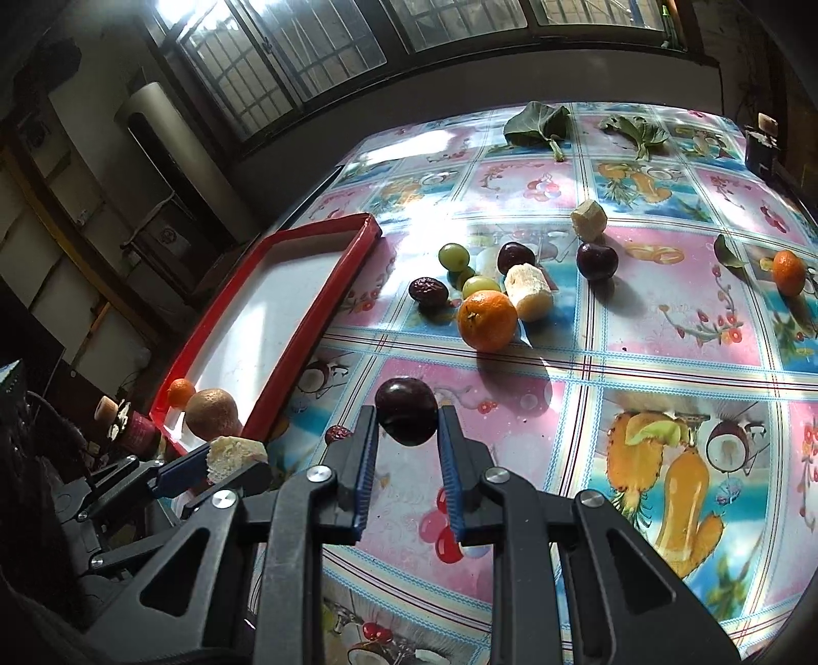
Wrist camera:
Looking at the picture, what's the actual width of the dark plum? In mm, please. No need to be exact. 24 mm
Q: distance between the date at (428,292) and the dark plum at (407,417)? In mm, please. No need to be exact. 125 mm
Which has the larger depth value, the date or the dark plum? the date
